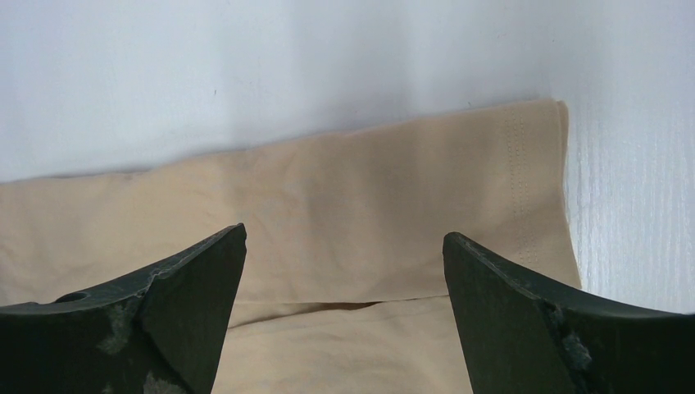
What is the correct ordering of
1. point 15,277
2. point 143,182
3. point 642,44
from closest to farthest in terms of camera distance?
point 642,44 → point 143,182 → point 15,277

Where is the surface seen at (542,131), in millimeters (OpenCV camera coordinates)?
(100, -34, 182)

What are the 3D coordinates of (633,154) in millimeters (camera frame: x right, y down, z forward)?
(140, -22, 173)

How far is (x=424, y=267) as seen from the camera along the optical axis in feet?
0.68

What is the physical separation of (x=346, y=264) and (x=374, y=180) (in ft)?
0.18

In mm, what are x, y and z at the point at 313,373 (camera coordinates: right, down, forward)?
(-24, 117, 237)

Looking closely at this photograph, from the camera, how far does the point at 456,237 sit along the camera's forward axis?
13.5 cm

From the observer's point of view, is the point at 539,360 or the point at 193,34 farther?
the point at 193,34

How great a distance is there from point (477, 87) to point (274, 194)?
136 millimetres

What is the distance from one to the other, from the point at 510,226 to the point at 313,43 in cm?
15.5

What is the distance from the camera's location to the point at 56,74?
276 mm

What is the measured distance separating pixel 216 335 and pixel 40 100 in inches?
11.45

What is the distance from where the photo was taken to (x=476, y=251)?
116mm

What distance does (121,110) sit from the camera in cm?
26.1

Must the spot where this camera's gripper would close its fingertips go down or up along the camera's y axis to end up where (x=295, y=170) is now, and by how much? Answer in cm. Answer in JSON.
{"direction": "up", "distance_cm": 3.4}

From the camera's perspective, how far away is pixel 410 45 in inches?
7.76

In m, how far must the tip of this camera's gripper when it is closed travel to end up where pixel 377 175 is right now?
0.07

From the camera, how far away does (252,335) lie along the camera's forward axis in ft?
0.81

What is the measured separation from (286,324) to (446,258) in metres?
0.14

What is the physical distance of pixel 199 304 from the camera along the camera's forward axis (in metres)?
0.11

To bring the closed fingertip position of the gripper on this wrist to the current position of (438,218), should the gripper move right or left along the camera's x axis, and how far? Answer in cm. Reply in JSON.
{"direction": "right", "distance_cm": 5.4}

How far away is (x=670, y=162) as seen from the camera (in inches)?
6.66

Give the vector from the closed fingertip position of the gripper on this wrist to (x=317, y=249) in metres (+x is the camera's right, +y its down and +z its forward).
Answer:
(-0.017, 0.015, 0.076)

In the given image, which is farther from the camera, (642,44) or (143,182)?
(143,182)

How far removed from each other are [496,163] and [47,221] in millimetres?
351

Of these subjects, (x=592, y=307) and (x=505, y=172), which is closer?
(x=592, y=307)

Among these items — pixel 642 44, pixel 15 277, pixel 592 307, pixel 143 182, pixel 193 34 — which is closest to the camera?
pixel 592 307
